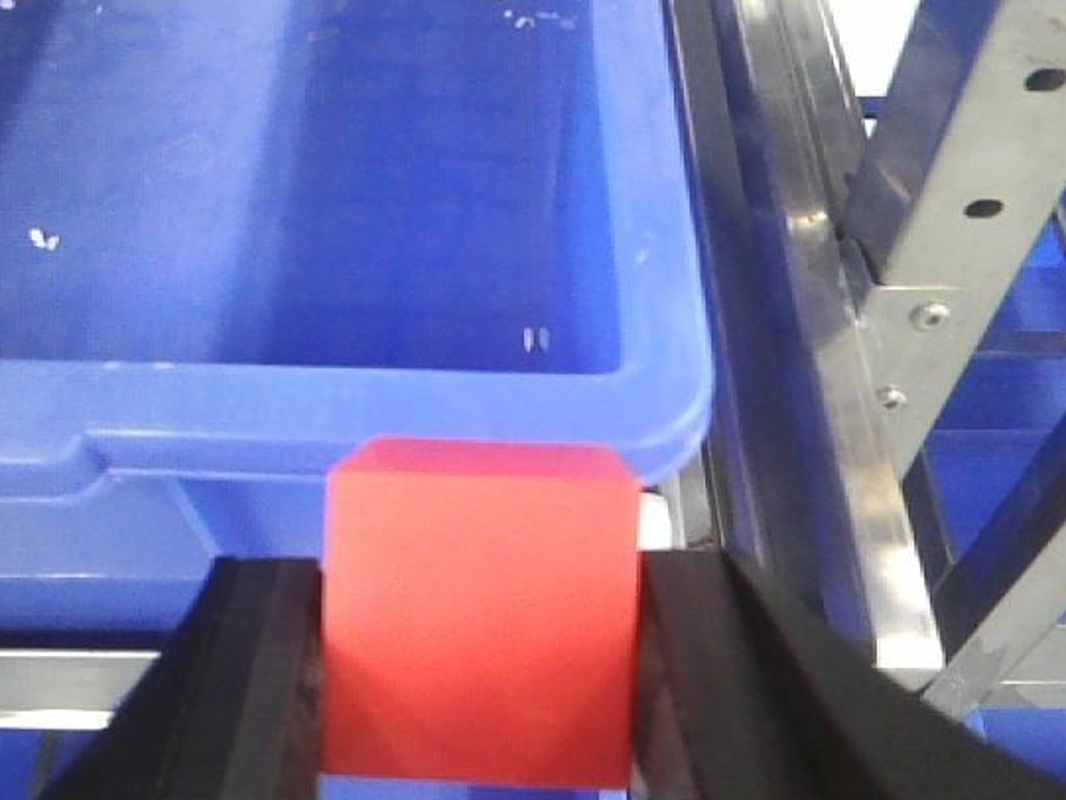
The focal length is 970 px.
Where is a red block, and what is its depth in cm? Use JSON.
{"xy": [477, 609], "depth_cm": 10.0}
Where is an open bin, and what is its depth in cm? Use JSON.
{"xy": [339, 408], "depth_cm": 18.1}
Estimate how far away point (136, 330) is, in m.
0.394
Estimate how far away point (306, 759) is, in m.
0.091
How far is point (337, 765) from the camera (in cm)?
10.2
